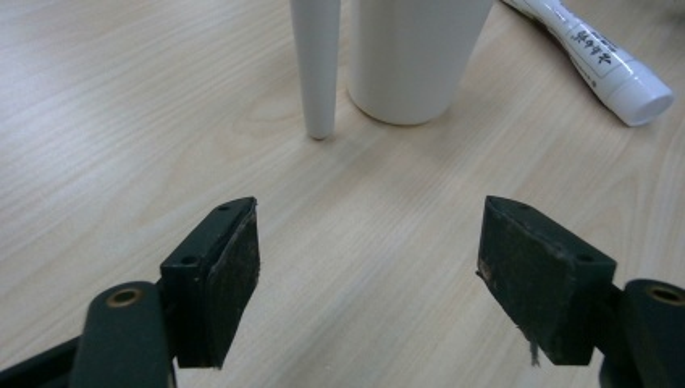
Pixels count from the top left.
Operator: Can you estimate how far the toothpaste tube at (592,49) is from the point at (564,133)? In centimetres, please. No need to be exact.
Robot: 7 cm
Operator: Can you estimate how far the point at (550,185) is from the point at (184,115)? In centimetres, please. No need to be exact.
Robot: 22 cm
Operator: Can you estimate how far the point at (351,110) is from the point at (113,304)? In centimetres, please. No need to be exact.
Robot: 19 cm
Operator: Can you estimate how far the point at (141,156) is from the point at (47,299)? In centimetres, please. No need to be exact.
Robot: 8 cm
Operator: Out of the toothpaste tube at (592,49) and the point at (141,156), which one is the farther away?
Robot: the toothpaste tube at (592,49)
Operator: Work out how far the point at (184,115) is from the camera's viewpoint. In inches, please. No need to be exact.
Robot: 9 in
